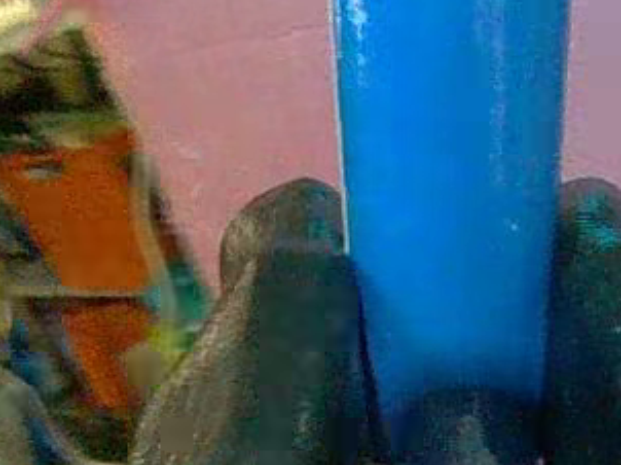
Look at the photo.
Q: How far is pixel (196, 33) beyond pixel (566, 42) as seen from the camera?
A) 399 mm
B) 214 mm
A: A
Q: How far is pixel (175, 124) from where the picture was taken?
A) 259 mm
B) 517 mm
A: B
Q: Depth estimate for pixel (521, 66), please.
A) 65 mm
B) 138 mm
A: A
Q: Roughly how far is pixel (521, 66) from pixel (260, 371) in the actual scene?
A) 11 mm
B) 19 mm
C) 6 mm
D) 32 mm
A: D
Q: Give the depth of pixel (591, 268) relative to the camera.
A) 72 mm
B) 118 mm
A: A
